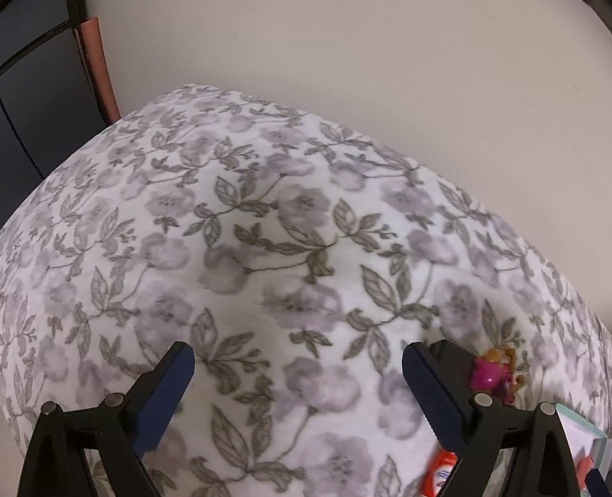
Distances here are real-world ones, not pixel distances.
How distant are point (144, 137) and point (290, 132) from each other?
10.77 inches

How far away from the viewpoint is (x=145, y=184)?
0.322 m

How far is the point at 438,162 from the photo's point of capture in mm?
364

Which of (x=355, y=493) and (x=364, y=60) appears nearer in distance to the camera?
(x=355, y=493)

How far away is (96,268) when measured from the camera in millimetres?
244

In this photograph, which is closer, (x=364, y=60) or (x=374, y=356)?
(x=374, y=356)

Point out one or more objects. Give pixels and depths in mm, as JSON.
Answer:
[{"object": "small orange-and-white packet", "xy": [440, 472], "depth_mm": 141}]

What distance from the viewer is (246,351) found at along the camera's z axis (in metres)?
0.211

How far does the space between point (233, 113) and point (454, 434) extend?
52.1 centimetres

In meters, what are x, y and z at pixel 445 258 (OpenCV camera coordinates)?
(0.163, 0.009, 0.280)

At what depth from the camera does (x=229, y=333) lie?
0.220 m

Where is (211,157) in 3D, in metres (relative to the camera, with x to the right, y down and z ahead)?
(-0.137, -0.136, 0.355)

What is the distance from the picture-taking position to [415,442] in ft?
0.562

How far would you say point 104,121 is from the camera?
0.996 meters

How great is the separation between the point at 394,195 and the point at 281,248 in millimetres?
166

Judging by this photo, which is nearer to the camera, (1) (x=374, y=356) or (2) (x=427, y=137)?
(1) (x=374, y=356)

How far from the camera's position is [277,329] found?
22.6 cm

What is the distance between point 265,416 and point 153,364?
0.112 metres
